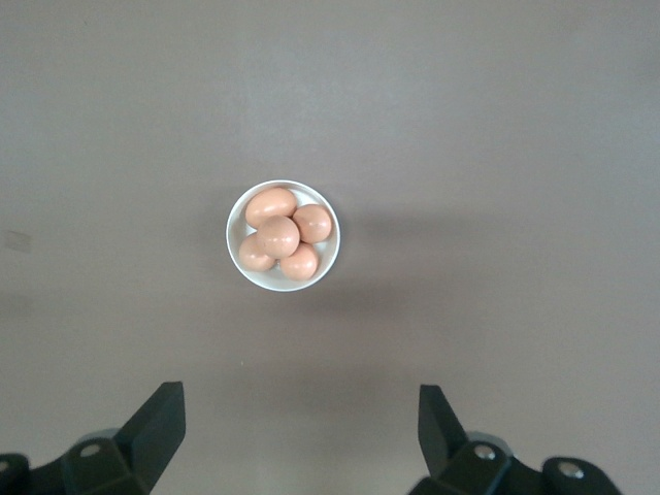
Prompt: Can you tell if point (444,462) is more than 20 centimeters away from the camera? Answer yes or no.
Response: No.

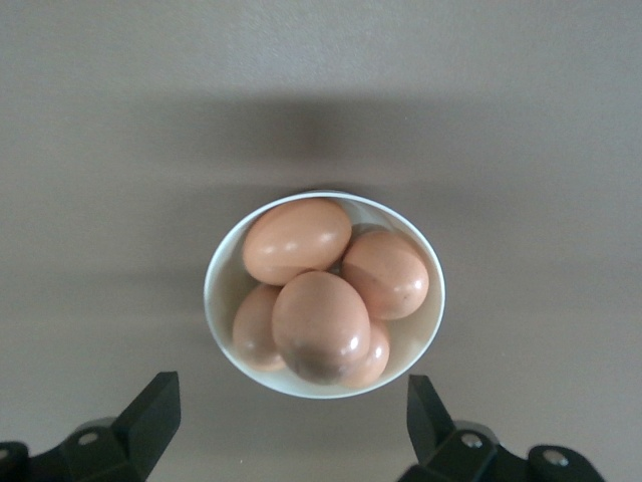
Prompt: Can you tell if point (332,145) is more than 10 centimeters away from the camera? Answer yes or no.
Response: Yes.

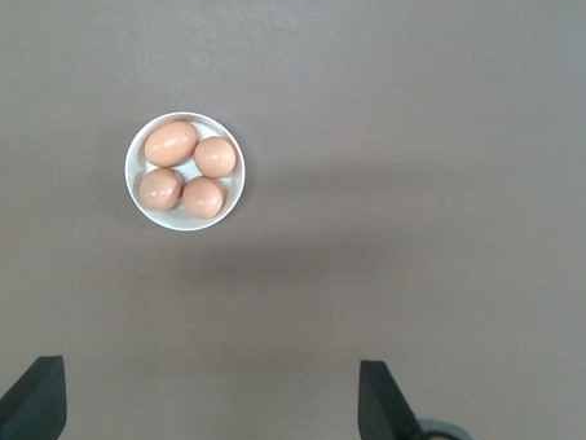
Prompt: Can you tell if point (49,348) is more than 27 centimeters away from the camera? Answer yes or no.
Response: Yes.

